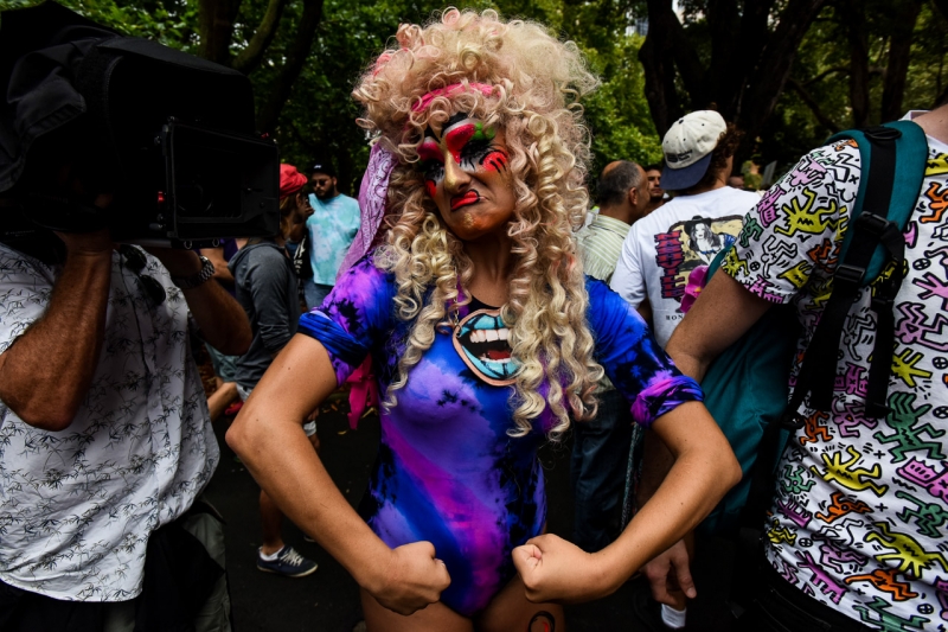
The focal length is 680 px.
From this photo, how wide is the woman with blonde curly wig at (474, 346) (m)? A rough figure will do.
0.48 meters
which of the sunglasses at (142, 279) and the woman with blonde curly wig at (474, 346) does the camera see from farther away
the sunglasses
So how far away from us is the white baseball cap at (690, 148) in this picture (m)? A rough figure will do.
1.65 meters
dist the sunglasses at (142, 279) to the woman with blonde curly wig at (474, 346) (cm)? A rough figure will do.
53 centimeters
